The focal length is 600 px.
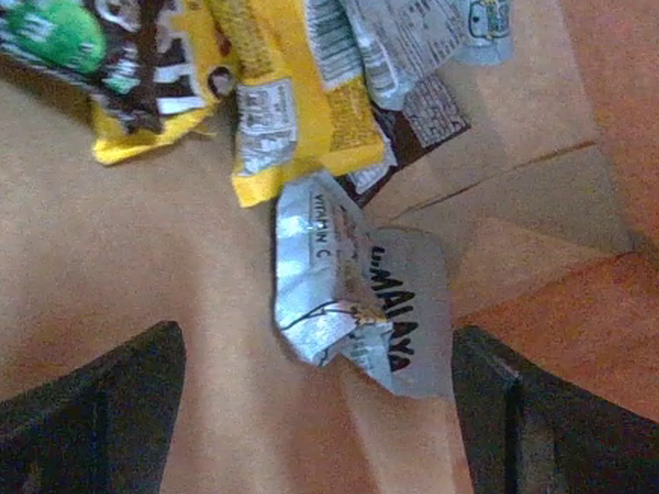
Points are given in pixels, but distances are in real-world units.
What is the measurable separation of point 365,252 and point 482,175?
65mm

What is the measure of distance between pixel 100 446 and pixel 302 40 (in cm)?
14.7

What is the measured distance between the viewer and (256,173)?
0.224 m

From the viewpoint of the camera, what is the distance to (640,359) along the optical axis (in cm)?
24.1

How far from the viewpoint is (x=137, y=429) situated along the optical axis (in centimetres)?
11.4

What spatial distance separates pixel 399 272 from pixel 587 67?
113 millimetres

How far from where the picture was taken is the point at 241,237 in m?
0.232

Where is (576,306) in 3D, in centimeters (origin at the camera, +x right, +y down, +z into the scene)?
(11.6, 2.8, 27.6)

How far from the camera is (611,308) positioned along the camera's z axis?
265mm

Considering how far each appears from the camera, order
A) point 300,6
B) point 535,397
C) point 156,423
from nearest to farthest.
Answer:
point 535,397 → point 156,423 → point 300,6

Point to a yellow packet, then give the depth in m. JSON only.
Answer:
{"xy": [276, 70], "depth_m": 0.198}

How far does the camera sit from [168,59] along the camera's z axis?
0.180 meters

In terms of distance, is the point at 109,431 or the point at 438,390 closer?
the point at 109,431

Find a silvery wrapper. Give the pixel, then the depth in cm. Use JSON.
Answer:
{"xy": [337, 282], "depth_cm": 21.8}

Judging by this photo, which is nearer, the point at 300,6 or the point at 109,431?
the point at 109,431

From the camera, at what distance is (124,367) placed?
0.112 meters

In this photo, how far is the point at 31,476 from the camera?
0.075m

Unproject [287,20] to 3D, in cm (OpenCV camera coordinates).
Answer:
(-1.4, -7.3, 19.5)

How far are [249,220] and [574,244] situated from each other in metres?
0.157
